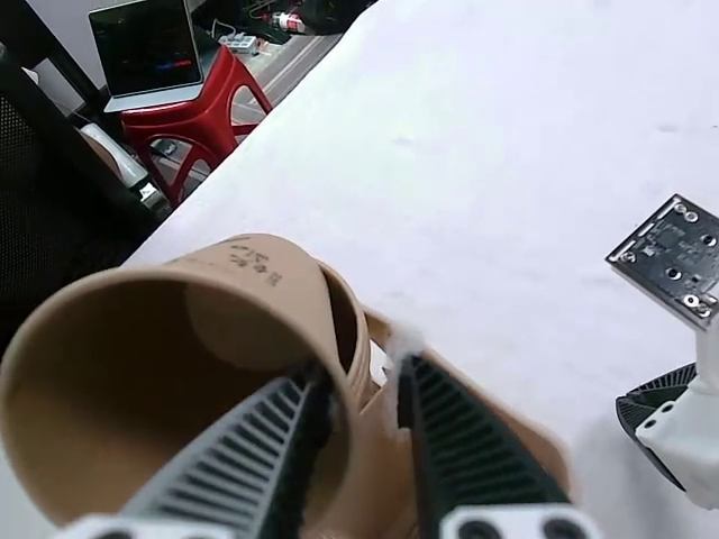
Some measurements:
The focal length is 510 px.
> Is the surface at (535, 466) less than 0.052 meters out from the lens? True or false?
false
> Less than 0.8 meters between the lens and the surface at (185, 219)? True or false?
true
> Judging by depth only, is the surface at (273, 19) nearer to the viewer than the surface at (116, 82)? True or false?
false
> How far back from the lens is the surface at (310, 124)?
Looks like 0.524 meters.
> Nearer to camera: the surface at (464, 358), or the surface at (515, 87)?
The surface at (464, 358), I think.
